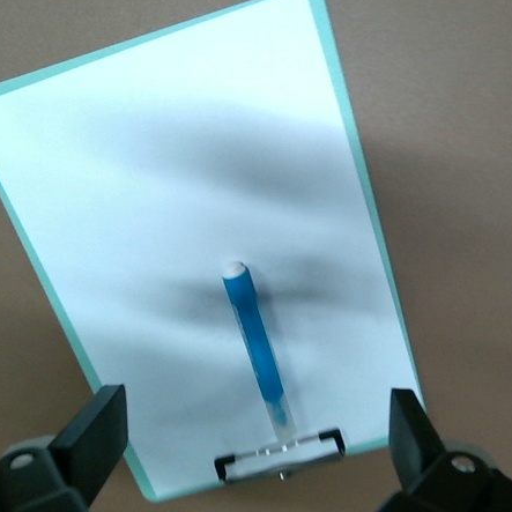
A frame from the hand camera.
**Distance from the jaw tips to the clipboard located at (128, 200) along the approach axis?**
About 12.3 centimeters

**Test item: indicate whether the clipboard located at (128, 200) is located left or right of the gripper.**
Left

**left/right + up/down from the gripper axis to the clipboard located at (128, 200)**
Left: 8.9 centimeters; up: 6.8 centimeters

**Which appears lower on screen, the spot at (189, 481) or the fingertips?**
The spot at (189, 481)

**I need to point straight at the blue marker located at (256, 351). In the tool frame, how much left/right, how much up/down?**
Left: 1.1 centimeters; down: 3.1 centimeters

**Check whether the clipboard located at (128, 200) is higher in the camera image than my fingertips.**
Yes

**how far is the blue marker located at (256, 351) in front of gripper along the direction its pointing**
About 12.7 centimeters

